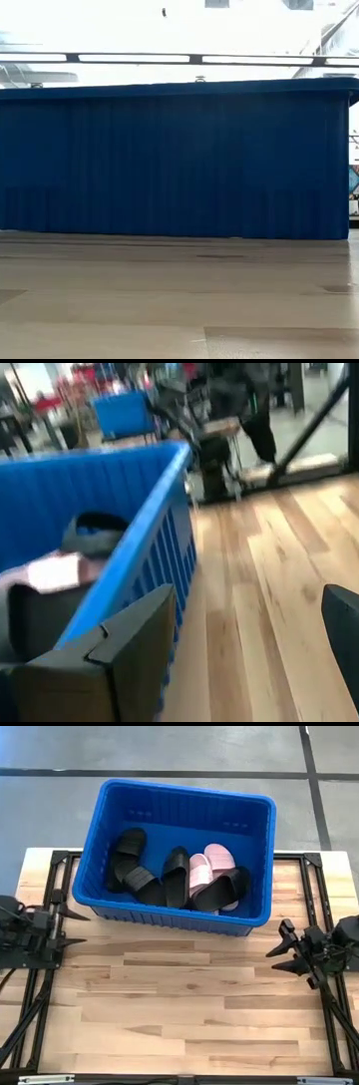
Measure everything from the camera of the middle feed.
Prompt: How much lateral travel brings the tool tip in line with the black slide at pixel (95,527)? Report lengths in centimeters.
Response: From here, 21.5 cm to the left.

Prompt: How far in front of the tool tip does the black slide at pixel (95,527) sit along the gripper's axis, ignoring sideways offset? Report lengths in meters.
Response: Approximately 0.380 m.

